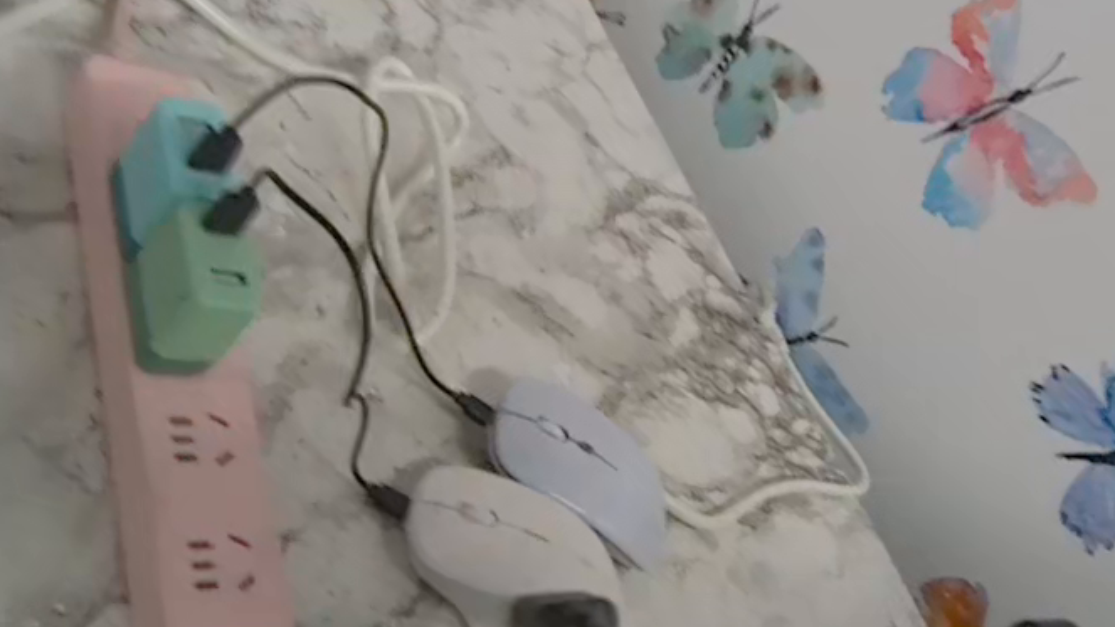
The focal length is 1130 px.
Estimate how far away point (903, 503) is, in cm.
79.7
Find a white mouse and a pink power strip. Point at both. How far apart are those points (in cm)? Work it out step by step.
White mouse: pixel (496, 537), depth ≈ 46.8 cm
Pink power strip: pixel (206, 579), depth ≈ 36.8 cm
Gap across the image ≈ 8.5 cm
Depth gap = 46.8 - 36.8 = 10.0 cm
Total distance = √(gap across the image² + depth gap²) = √(8.5² + 10.0²) = 13.1 cm
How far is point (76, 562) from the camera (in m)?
0.370
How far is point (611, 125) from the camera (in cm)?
76.4
